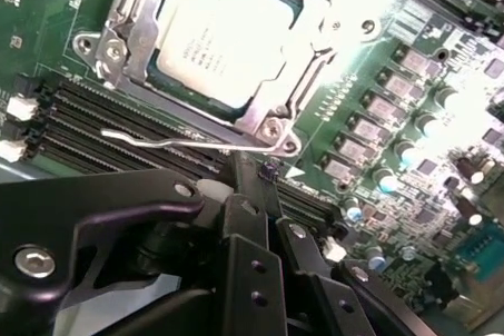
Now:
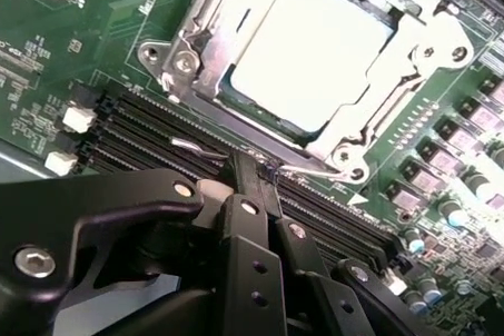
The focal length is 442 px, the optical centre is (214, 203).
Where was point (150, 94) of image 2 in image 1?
[89, 82]
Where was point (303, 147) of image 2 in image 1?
[233, 123]
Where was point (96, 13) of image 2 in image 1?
[31, 10]
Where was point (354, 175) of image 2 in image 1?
[287, 148]
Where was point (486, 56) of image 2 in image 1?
[394, 27]
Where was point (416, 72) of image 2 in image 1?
[328, 46]
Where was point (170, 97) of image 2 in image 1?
[105, 84]
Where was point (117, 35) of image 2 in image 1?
[52, 29]
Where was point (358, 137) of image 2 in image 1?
[285, 111]
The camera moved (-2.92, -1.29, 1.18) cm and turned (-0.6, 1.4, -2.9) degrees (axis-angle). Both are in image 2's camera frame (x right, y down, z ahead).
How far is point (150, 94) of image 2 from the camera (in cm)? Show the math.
Same point in image 1: (89, 82)
Lens distortion: small
Corrected for the turn = (89, 82) rotated by (0.6, -1.4, 2.9) degrees = (83, 70)
Shift in x = 83 - 150 = -67 px
Pixels from centre = 83 - 214 = -131 px
Depth = (focal length · move right - pixels from centre · move ahead) / shift = (442 · (-2.92) - (-131) · 1.18) / (-67) = (-1290.64 - (-154.58)) / (-67) = -1136.06 / (-67) = 17.0 cm
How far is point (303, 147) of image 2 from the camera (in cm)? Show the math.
Same point in image 1: (233, 123)
Lens distortion: small
Corrected for the turn = (233, 123) rotated by (0.6, -1.4, 2.9) degrees = (226, 119)
Shift in x = 226 - 303 = -77 px
Pixels from centre = 226 - 214 = 12 px
Depth = (focal length · move right - pixels from centre · move ahead) / shift = (442 · (-2.92) - 12 · 1.18) / (-77) = (-1290.64 - 14.16) / (-77) = -1304.8 / (-77) = 16.9 cm
